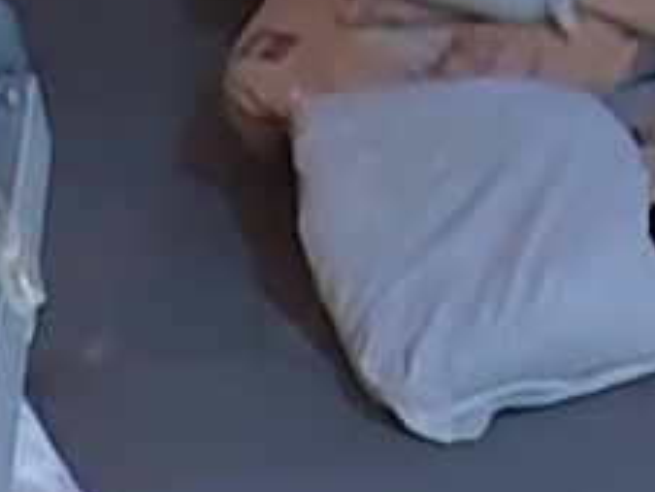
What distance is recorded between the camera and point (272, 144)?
201.0cm

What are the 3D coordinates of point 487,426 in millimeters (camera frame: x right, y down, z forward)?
(182, 204, 1847)

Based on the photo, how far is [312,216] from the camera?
1.945 metres

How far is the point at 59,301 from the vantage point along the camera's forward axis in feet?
6.070

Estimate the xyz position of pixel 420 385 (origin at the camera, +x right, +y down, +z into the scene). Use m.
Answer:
(0.106, 0.158, 1.850)

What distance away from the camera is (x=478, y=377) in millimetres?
1859

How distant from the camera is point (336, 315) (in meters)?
1.909

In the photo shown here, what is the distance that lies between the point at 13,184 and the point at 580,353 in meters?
1.307

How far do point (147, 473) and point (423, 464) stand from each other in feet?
1.004

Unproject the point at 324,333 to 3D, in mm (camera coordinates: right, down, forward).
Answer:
(-3, 102, 1909)

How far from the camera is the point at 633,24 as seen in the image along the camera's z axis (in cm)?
215.6

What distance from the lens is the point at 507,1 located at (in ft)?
6.924

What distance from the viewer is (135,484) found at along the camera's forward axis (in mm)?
1819

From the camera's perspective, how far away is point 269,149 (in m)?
2.014
